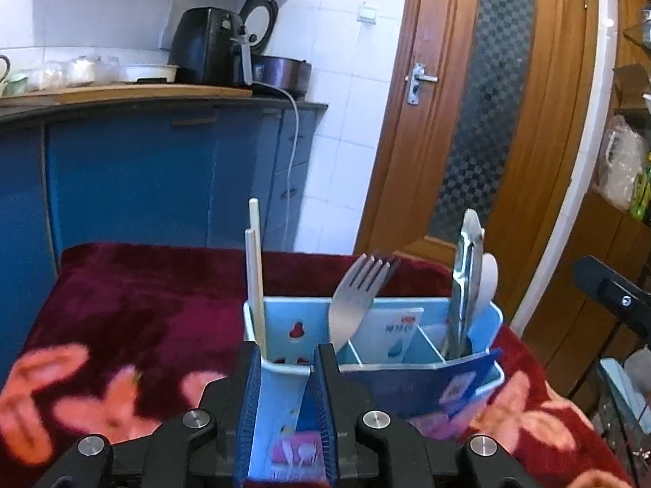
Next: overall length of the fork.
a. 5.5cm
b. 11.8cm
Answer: a. 5.5cm
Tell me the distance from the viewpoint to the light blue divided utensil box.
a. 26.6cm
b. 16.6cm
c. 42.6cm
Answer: b. 16.6cm
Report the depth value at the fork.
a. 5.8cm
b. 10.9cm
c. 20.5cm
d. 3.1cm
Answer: c. 20.5cm
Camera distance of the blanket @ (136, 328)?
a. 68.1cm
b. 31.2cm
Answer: b. 31.2cm
